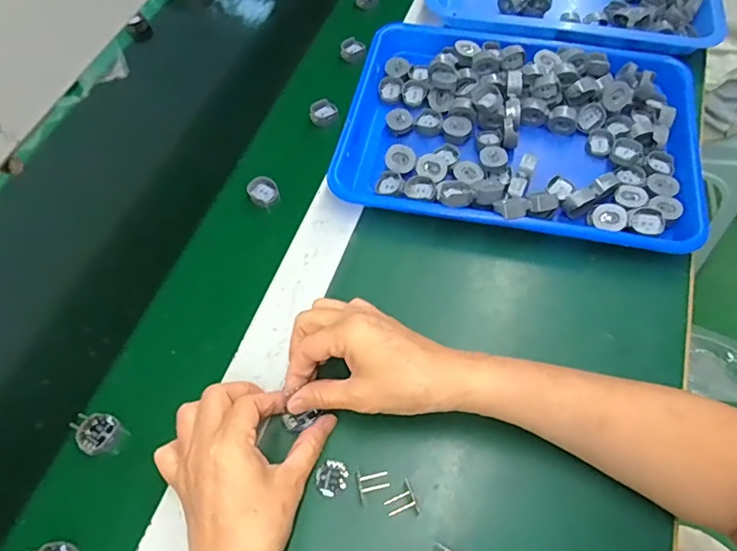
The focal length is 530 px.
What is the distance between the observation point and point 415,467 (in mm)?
373

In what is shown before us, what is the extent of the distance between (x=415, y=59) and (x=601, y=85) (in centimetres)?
20.3

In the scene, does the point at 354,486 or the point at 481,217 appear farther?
the point at 481,217

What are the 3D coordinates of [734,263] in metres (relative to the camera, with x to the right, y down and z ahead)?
(0.891, -0.029, 1.234)

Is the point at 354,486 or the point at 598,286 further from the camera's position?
the point at 598,286

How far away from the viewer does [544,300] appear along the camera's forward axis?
44.4 centimetres

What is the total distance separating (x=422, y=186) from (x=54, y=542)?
1.263ft

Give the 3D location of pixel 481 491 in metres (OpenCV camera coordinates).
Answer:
(0.079, 0.150, 0.362)

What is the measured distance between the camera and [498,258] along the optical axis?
1.492ft

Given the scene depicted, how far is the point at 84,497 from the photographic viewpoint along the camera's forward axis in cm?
40.6

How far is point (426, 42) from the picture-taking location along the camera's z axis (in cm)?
58.7

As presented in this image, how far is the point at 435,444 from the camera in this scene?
1.233ft

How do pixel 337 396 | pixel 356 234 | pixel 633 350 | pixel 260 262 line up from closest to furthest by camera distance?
pixel 337 396
pixel 633 350
pixel 356 234
pixel 260 262

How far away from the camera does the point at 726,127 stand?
2.679 ft

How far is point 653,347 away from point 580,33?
1.158 feet

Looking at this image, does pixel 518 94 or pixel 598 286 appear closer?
pixel 598 286

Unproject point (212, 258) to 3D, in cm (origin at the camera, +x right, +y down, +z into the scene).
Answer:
(-14.7, -1.6, 51.7)

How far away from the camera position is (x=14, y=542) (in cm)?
37.7

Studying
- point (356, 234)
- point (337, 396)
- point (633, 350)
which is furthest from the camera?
point (356, 234)

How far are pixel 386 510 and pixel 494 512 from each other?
7.4cm

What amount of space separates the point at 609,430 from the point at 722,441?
0.065 m

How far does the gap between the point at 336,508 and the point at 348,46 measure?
48.8cm

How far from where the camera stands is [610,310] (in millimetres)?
427
